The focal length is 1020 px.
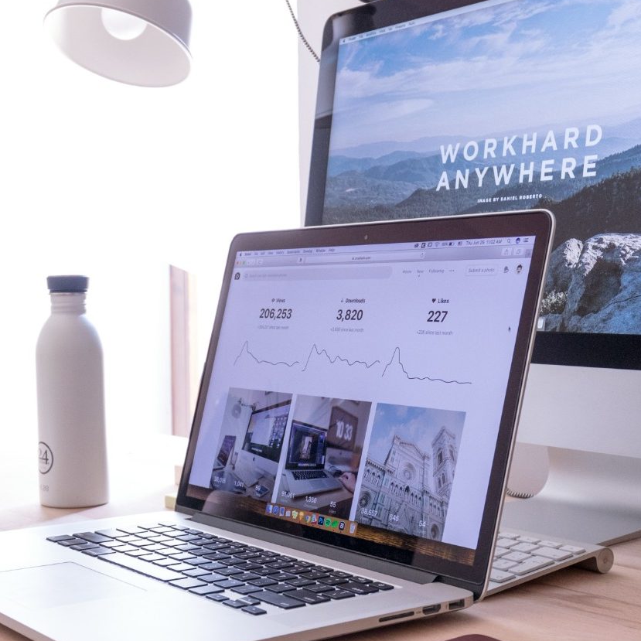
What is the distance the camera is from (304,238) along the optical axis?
35.5 inches

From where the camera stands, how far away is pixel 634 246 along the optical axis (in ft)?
2.72

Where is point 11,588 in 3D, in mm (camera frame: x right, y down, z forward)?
(-201, 175, 676)

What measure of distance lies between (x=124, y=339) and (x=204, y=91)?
75 cm

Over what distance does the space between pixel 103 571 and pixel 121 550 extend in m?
0.05

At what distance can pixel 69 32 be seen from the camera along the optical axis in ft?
4.16

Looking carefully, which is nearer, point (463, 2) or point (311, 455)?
point (311, 455)

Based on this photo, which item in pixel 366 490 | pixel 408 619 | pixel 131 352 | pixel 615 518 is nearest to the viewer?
pixel 408 619

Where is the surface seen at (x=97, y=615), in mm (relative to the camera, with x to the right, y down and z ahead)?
(-131, 174, 606)

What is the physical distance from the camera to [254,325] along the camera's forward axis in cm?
91

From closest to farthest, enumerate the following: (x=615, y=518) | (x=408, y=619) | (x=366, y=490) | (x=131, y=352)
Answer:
(x=408, y=619), (x=366, y=490), (x=615, y=518), (x=131, y=352)

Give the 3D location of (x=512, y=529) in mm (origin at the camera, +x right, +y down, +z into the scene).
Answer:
(162, 177, 853)

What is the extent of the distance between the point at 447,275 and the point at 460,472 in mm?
154

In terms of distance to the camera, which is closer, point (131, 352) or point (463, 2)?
point (463, 2)

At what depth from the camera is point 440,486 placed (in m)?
0.69

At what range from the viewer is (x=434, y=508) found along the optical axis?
686 mm

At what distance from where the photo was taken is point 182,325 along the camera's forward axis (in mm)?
2520

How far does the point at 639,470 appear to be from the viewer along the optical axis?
921mm

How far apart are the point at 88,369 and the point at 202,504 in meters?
0.23

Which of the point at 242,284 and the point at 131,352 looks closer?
the point at 242,284

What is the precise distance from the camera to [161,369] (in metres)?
2.49

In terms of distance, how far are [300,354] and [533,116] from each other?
0.99 ft

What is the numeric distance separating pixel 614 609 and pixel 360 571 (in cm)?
17
